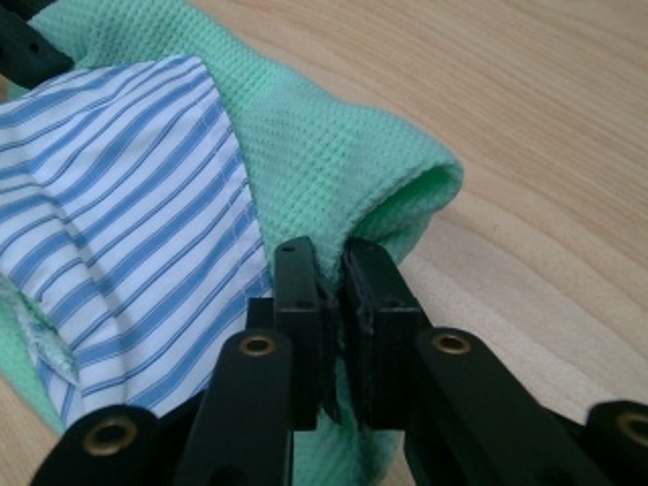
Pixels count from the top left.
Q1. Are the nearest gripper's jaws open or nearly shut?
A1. Nearly shut

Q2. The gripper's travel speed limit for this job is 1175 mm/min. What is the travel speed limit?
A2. The travel speed limit is 1175 mm/min.

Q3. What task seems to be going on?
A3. A robot gripper seems to be grasping or folding fabric on a table.

Q4. Which sits further from the lens, the green cloth at (337, 160) or the spot at pixel (412, 90)?
A4. spot at pixel (412, 90)

Q5. Tell me the distance from the viewpoint to the spot at (112, 221). Measure in cm. No need to be exact.
A5. 12

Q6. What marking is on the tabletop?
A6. The tabletop has a light wood grain.

